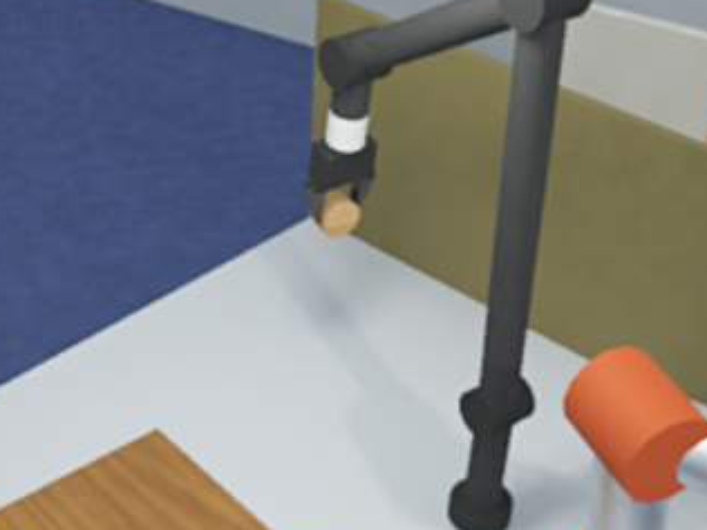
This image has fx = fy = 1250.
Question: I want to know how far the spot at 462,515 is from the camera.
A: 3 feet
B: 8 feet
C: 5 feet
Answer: C: 5 feet

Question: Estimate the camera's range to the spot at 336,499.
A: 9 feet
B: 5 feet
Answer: B: 5 feet

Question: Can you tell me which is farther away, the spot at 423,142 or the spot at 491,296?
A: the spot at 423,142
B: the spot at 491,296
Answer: A: the spot at 423,142

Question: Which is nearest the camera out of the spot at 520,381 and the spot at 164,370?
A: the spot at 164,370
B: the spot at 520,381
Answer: B: the spot at 520,381

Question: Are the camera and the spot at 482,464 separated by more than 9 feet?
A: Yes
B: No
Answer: B: No

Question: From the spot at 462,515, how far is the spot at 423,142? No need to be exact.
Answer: 2 feet.

